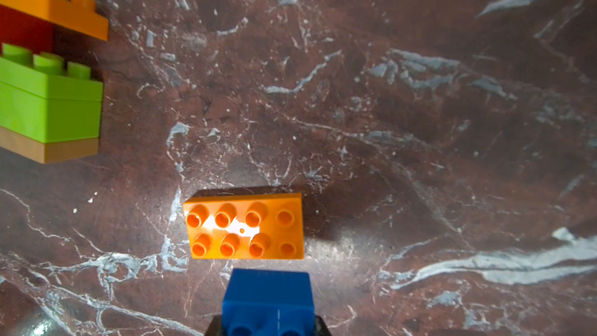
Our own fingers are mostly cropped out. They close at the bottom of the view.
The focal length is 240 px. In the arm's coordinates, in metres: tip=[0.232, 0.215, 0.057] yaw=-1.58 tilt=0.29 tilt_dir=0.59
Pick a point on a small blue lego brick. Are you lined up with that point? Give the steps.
Small blue lego brick: at (268, 306)
Going straight down, the gripper lands at: (266, 327)
Error right in the picture ≈ 0.002 m
Error up in the picture ≈ 0.015 m
Picture right, in the arm's axes = (cos(yaw), sin(yaw)) = (cos(-1.58), sin(-1.58)) = (-0.009, -1.000)
Picture up, in the arm's axes = (-sin(yaw), cos(yaw)) = (1.000, -0.009)
Move = error right × picture right + error up × picture up = 0.002 × (-0.009, -1.000) + 0.015 × (1.000, -0.009) = (0.015, -0.002) m
Goal = tip + move = (0.232, 0.215) + (0.015, -0.002) = (0.247, 0.213) m
Distance to move = √(0.015² + (-0.002)²) = 0.015 m
Lined up (within 0.02 m)? 0.015 < 0.02, so yes
